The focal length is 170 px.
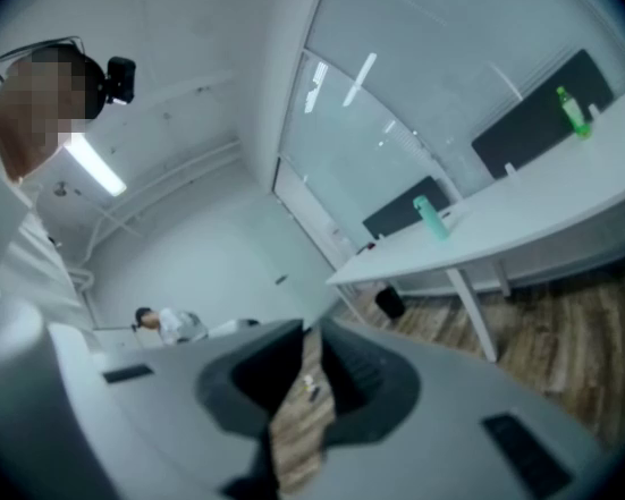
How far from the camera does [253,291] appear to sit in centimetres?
249.9

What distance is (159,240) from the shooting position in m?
2.283

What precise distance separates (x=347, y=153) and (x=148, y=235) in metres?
3.356

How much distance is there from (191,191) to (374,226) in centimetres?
318.3

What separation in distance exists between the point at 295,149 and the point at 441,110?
60.30 inches

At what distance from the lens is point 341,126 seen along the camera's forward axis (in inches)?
46.17

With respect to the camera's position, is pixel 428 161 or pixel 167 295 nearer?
pixel 428 161

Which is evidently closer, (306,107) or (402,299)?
(306,107)

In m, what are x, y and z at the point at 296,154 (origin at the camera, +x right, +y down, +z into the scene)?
(-0.184, -1.127, 1.830)

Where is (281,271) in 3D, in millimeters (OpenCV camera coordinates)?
(-487, 348, 2685)

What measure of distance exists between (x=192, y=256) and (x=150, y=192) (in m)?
1.579

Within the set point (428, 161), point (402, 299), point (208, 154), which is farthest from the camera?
point (208, 154)

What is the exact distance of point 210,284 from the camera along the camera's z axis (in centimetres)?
235.7

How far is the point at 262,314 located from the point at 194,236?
5.567 feet

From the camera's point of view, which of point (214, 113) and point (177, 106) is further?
point (214, 113)

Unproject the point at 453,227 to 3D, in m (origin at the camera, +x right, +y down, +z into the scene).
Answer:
(0.696, -0.101, 0.704)

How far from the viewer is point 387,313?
5.573 ft

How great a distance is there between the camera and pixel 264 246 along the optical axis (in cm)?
271.5

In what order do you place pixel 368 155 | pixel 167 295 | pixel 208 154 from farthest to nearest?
pixel 208 154, pixel 167 295, pixel 368 155

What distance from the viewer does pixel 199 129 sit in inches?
82.19

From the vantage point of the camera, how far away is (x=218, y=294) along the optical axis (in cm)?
235.0

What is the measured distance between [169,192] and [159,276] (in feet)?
4.985

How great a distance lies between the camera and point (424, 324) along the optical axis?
1306mm
